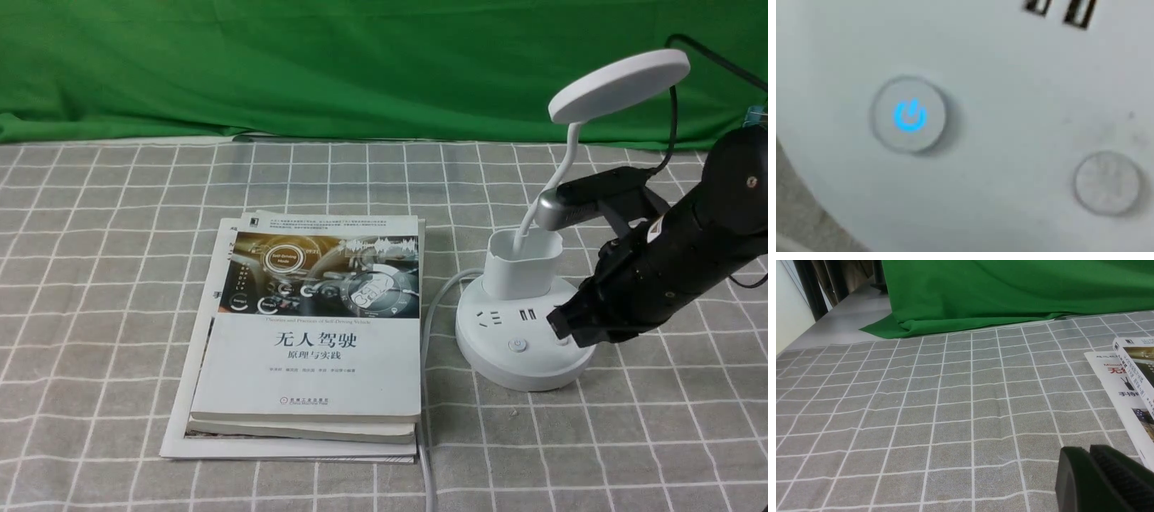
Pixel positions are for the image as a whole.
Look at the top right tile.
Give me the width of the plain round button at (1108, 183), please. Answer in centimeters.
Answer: 1.5
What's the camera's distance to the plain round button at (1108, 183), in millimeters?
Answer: 148
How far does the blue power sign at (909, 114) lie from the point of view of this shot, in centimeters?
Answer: 14.9
